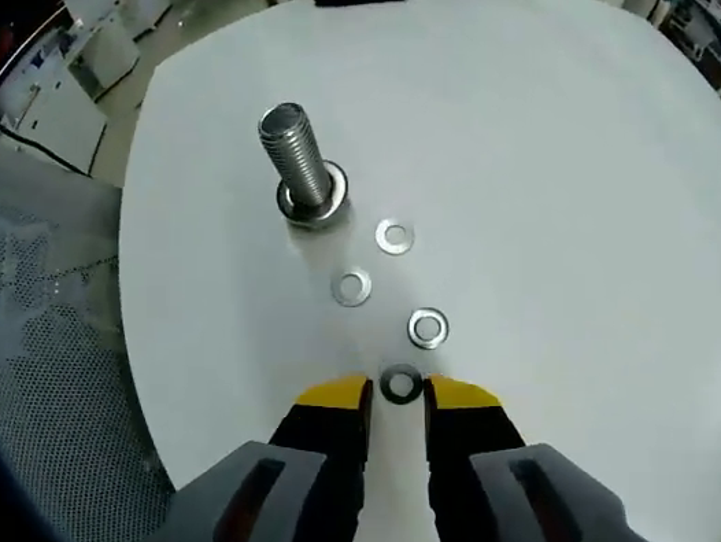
> please estimate depth for the upright threaded stud at [298, 165]
(A) 7.3 cm
(B) 14.5 cm
(C) 10.3 cm
C
> Would the washer at [402, 384] be more than 8 cm from the camera in this shot?
(A) Yes
(B) No
A
> quick q: the desk at [585, 170] under 9.5 cm from the cam?
(A) No
(B) Yes
A
